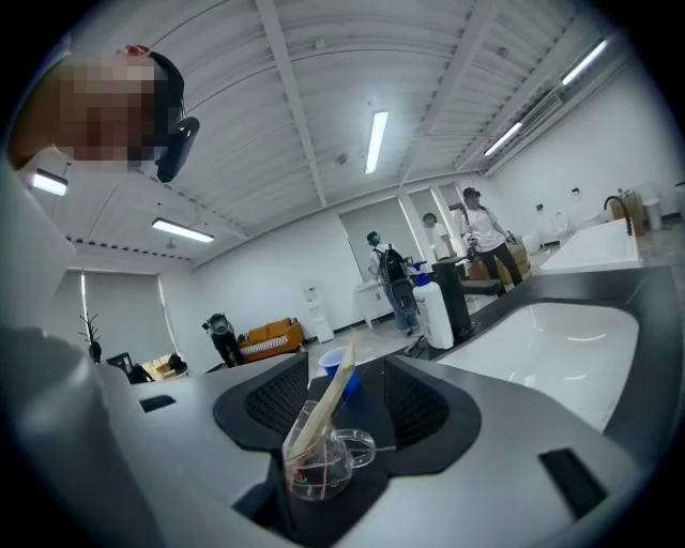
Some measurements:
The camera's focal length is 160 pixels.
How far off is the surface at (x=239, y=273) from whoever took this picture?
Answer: 336 centimeters
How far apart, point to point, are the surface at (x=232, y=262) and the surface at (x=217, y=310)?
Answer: 124 centimeters
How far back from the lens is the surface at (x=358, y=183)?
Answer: 318 centimeters
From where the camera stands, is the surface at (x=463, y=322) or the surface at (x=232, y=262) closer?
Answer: the surface at (x=463, y=322)
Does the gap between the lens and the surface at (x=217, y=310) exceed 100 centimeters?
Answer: yes
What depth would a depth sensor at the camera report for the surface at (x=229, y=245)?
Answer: 327 centimeters
